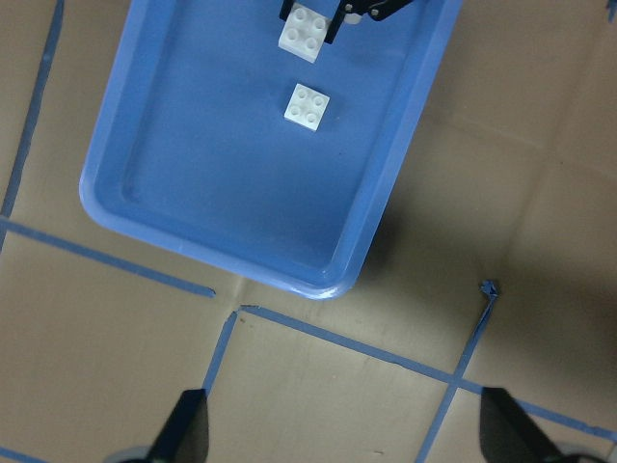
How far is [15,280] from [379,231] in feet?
1.21

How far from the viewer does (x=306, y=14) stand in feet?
1.22

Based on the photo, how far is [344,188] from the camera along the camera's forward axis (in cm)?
43.5

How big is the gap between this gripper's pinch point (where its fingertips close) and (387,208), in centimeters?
29.6

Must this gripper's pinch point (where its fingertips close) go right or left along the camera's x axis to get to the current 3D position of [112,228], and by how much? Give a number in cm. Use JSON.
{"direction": "left", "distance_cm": 18.8}

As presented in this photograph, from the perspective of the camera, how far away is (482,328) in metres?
0.46

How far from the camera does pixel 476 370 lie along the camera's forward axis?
0.47 meters

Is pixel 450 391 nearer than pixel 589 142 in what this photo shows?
No

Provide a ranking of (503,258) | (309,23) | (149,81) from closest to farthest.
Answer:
(309,23) < (149,81) < (503,258)

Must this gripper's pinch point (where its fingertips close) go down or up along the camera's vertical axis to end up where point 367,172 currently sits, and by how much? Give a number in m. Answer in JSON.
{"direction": "up", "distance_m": 0.115}

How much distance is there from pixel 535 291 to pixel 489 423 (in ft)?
1.18

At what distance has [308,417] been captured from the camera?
47.4 centimetres

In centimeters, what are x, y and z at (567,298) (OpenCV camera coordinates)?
(26.0, 6.9, 45.4)

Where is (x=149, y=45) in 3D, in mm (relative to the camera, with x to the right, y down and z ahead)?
(-142, -162, 389)

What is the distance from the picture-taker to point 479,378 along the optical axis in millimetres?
468

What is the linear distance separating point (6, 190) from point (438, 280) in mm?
436

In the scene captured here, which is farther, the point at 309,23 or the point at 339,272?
the point at 339,272

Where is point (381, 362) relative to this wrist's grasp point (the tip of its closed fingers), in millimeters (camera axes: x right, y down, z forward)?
(60, 78, 304)

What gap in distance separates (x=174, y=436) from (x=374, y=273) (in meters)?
0.35

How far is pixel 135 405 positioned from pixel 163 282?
0.457ft

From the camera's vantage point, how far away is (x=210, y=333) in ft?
1.50

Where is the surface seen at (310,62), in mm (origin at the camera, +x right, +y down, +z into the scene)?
(-2, -153, 406)

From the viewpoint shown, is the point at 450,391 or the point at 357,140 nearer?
the point at 357,140

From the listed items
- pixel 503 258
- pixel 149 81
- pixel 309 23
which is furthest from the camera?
pixel 503 258

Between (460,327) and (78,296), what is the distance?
1.280 feet

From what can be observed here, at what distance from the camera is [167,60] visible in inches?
16.15

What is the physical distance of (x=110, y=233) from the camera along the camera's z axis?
44.1cm
